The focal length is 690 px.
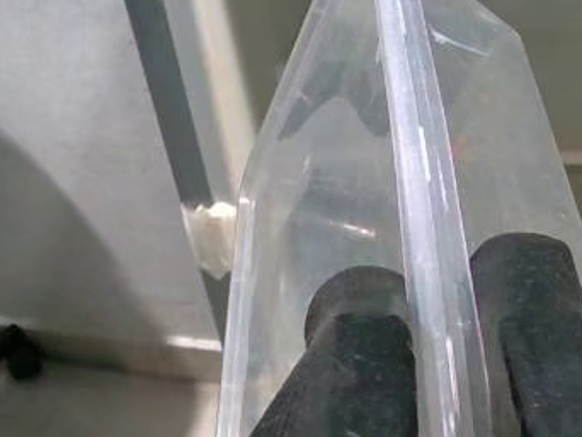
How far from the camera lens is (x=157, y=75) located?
1.050 ft

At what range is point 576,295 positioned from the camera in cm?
7.4

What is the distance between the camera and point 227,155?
33.9 centimetres

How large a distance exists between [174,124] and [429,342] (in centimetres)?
27.5

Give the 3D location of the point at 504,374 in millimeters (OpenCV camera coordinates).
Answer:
(21, 15, 65)

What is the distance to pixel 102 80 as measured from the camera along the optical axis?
0.885m

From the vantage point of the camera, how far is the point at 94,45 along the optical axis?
86.4 centimetres

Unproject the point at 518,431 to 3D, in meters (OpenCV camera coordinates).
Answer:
(0.020, 0.019, 0.059)

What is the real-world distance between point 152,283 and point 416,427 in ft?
3.306

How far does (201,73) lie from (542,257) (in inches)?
10.13

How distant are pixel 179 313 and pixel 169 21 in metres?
0.804

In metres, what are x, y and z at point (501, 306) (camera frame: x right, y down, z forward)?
(0.023, 0.010, 0.072)

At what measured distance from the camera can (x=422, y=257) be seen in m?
0.079

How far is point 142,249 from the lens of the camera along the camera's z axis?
1.009 metres

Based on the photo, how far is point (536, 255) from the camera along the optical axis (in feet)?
0.258

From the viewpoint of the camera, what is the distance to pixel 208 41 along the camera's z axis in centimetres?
31.2
